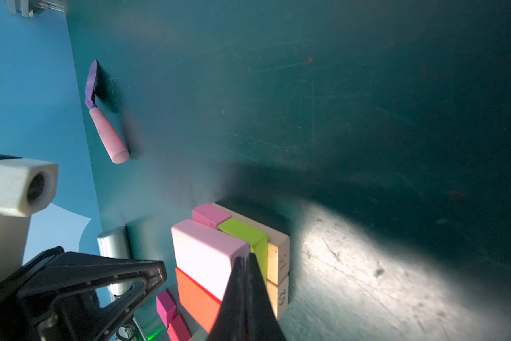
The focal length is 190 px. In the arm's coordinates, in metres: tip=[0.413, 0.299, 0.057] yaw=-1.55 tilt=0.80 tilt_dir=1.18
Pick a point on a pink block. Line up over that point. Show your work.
Pink block: at (205, 257)
Spot straight below the gripper: (267, 242)
Gap right in the image ~ -0.022 m
Gap up in the image ~ -0.005 m
Image right, in the arm's axes = (cos(yaw), sin(yaw)) = (cos(-1.55), sin(-1.55)) = (0.021, -1.000)
Image up, in the arm's axes = (-sin(yaw), cos(yaw)) = (1.000, 0.021)
Move = gap right * image right + gap up * image up = -0.022 * (0.021, -1.000) + (-0.005) * (1.000, 0.021) = (-0.005, 0.022) m
Target = tip + move = (0.413, 0.299) + (-0.005, 0.022) = (0.408, 0.321) m
Distance to move = sqrt((-0.005)**2 + 0.022**2) = 0.023 m
Already lined up (within 0.02 m)? 0.023 >= 0.02, so no
